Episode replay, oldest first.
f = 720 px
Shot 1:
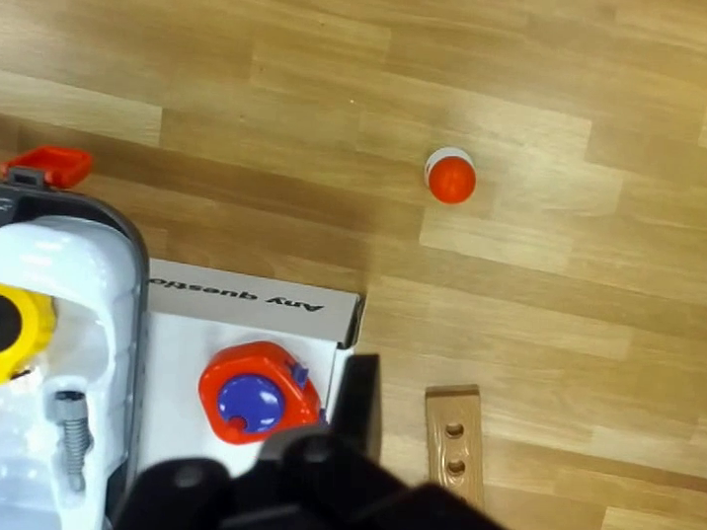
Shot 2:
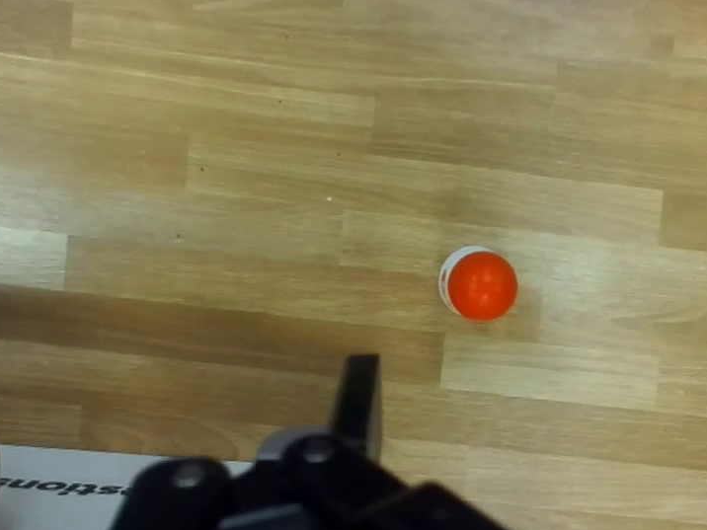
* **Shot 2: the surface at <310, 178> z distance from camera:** 353 mm
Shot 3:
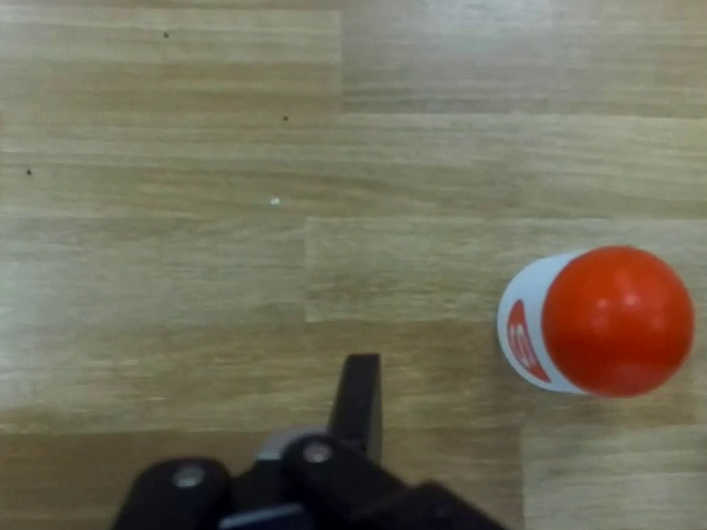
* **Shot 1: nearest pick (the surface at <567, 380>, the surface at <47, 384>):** the surface at <47, 384>
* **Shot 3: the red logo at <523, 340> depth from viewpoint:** 152 mm
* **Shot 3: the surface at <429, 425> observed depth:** 182 mm
